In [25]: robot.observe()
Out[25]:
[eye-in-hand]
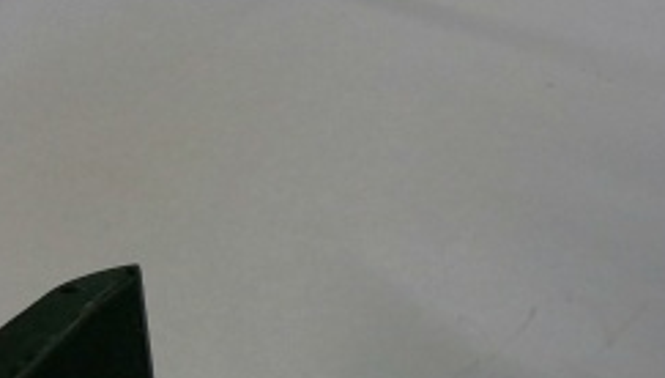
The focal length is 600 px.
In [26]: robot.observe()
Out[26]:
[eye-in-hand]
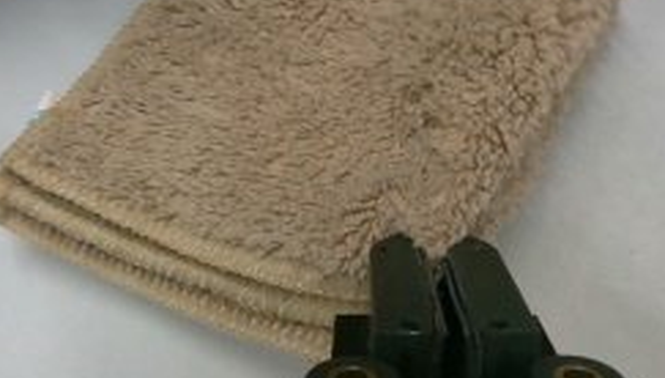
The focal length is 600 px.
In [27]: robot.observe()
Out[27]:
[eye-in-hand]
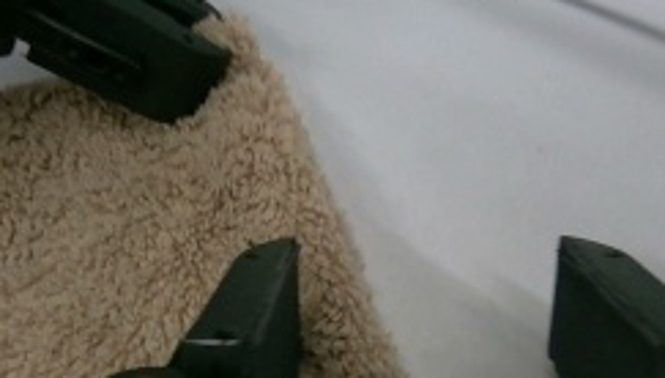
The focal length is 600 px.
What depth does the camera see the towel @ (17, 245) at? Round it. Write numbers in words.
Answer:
Thirteen centimetres
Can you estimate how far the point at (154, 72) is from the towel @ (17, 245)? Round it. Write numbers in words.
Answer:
Five centimetres
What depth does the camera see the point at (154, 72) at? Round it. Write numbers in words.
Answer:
Fifteen centimetres
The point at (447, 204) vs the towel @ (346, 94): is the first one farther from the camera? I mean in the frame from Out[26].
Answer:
No
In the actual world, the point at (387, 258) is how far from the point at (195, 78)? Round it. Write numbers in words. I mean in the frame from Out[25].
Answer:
Thirteen centimetres
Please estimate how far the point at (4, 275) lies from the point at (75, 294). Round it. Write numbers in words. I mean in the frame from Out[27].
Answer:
Two centimetres
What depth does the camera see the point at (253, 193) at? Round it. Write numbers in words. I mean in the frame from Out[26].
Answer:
Thirteen centimetres
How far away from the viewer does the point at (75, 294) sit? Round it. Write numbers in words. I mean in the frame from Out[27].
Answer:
Twelve centimetres
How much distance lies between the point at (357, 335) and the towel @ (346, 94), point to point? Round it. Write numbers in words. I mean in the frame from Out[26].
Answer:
Seven centimetres
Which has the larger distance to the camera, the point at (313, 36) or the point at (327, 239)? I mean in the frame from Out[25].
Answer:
The point at (313, 36)
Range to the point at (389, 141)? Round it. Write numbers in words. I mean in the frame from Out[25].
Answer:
Nineteen centimetres
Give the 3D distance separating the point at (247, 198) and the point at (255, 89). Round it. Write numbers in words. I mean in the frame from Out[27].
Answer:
Four centimetres
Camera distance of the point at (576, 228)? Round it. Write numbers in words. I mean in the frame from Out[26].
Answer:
Thirteen centimetres
